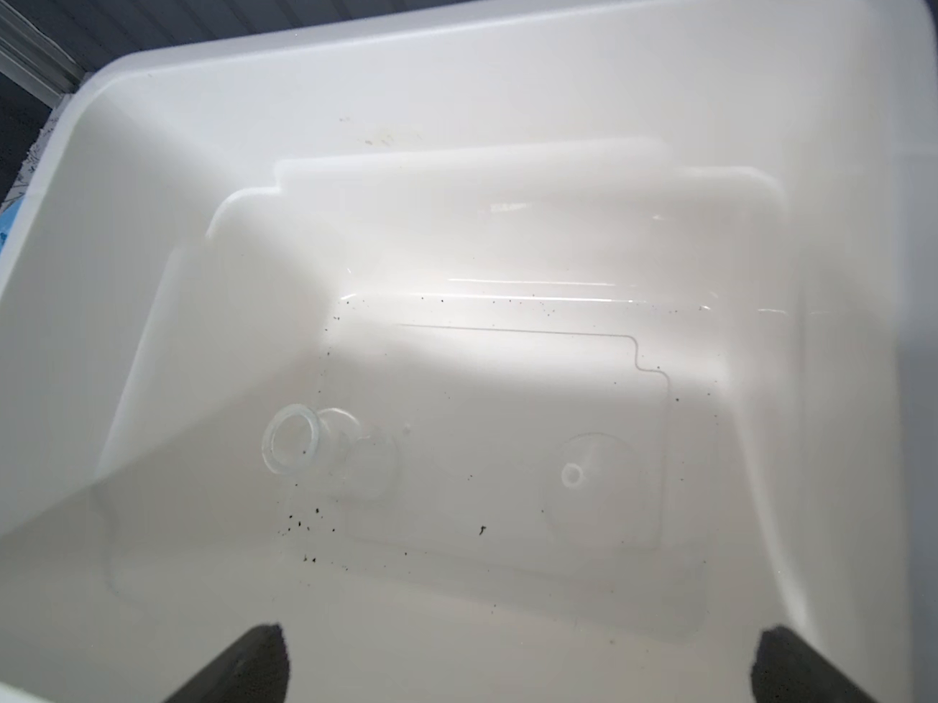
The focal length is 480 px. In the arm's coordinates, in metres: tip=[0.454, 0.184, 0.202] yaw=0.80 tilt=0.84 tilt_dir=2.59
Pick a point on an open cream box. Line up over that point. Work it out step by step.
Open cream box: pixel (80, 333)
Where the gripper would land: (599, 595)
Gap right in the image: about -0.215 m
Gap up in the image: about 0.110 m
Image right, in the arm's axes = (cos(yaw), sin(yaw)) = (cos(0.80), sin(0.80)) = (0.697, 0.717)
Image up, in the arm's axes = (-sin(yaw), cos(yaw)) = (-0.717, 0.697)
Move = gap right * image right + gap up * image up = -0.215 * (0.697, 0.717) + 0.110 * (-0.717, 0.697) = (-0.229, -0.077) m
Target = tip + move = (0.454, 0.184) + (-0.229, -0.077) = (0.225, 0.107) m
Distance to move = sqrt((-0.229)^2 + (-0.077)^2) = 0.242 m
Lined up already (within 0.02 m)? 0.242 >= 0.02, so no
